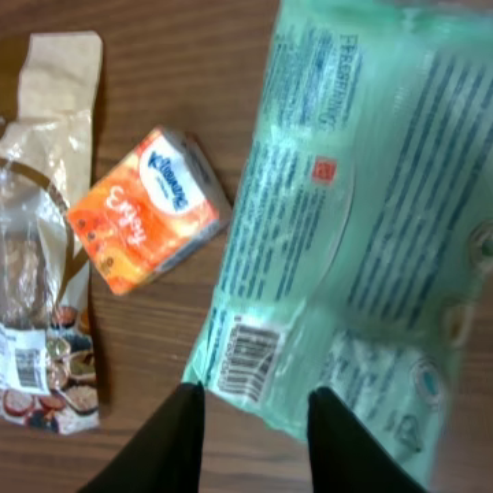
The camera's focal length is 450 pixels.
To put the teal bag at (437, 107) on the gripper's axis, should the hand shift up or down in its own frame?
up
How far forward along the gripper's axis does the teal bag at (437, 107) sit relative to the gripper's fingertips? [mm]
24
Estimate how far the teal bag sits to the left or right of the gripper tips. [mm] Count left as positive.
-37
